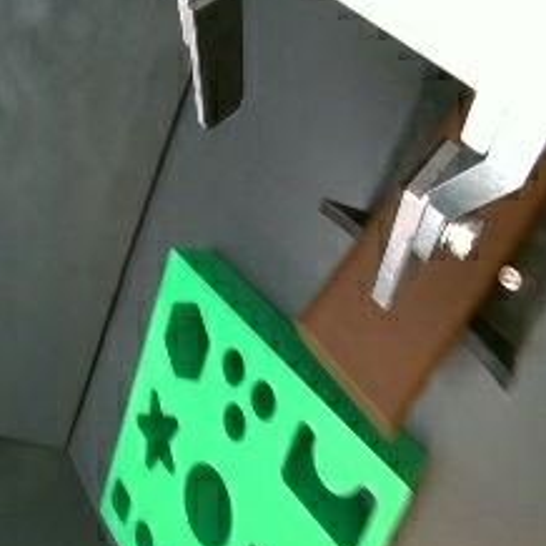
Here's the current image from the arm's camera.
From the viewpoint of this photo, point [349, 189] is 0.300 meters away.
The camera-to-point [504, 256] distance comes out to 0.190 meters.
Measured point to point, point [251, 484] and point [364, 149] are 0.206 meters apart.
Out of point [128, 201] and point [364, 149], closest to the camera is point [364, 149].
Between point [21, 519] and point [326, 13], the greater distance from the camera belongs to point [21, 519].
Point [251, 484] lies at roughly 0.293 meters from the camera.
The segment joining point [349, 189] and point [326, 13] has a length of 0.108 meters.
